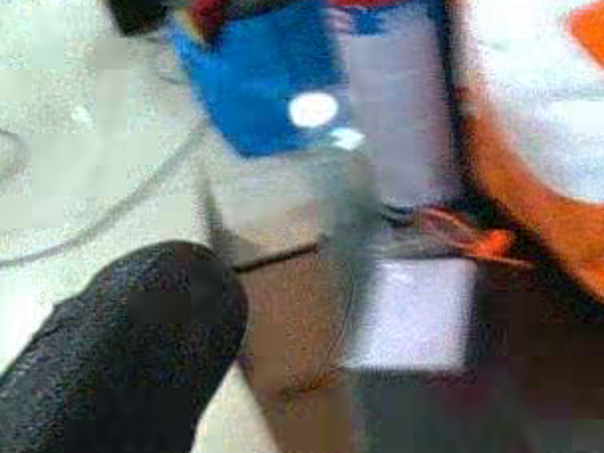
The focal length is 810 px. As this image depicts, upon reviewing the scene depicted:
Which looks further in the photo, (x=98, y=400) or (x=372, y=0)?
(x=372, y=0)

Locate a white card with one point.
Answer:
[416, 320]

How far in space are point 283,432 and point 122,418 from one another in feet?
3.108

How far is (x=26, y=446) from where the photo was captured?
66 mm

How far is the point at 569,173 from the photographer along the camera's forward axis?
0.344 meters

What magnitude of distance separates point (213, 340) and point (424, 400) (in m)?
0.316

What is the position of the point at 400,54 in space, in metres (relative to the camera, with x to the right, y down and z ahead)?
(0.053, -0.092, 0.432)

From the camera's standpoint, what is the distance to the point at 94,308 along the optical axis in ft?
0.268

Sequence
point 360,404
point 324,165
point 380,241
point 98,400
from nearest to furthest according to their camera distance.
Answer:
1. point 98,400
2. point 360,404
3. point 380,241
4. point 324,165

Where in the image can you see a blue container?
(265, 72)

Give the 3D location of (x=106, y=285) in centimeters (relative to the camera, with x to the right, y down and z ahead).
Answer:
(-2.0, 0.6, 8.6)

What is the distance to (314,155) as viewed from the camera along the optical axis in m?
0.582

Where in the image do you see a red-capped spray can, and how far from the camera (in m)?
(382,50), 0.433 m

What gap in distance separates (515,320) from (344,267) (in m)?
0.116

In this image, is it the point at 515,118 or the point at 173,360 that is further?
the point at 515,118

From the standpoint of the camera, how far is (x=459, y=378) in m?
0.397

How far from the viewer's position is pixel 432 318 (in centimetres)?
43.1

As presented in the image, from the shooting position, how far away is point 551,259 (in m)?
0.440

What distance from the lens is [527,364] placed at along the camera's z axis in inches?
15.38
